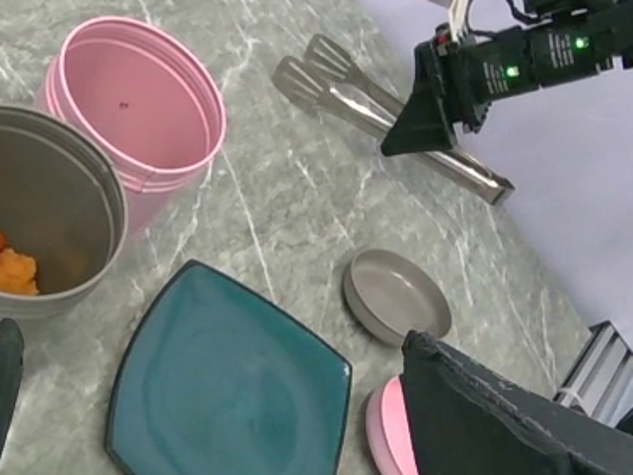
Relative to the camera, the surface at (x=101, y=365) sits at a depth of 17.5 in.
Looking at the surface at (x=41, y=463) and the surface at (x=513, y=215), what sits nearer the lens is the surface at (x=41, y=463).
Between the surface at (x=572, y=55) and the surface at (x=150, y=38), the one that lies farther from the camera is the surface at (x=572, y=55).
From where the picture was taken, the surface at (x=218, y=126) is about 15.8 in away.
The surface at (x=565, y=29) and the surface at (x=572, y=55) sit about 0.9 in from each other.
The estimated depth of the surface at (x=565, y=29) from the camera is 23.4 in.
